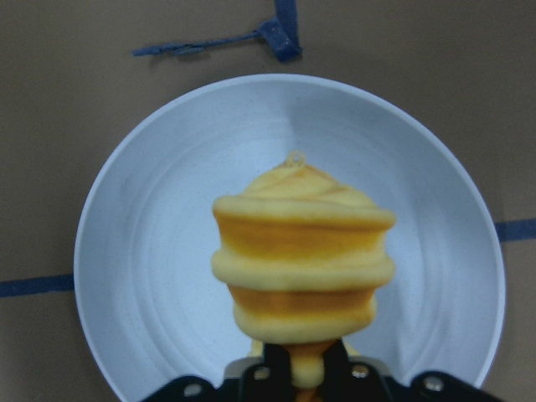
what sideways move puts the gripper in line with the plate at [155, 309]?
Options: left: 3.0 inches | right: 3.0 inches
left: 3.0 inches

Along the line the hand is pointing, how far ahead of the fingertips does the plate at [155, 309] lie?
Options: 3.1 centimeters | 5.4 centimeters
5.4 centimeters

